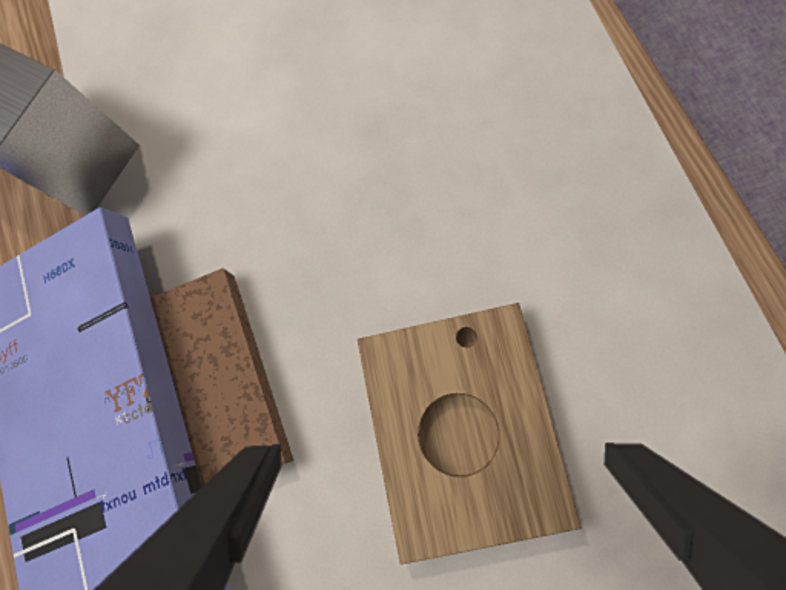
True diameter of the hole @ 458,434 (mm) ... 32 mm
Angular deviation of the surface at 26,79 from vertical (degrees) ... 90 deg
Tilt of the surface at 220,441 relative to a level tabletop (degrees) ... 0 deg
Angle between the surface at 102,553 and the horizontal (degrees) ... 12 deg
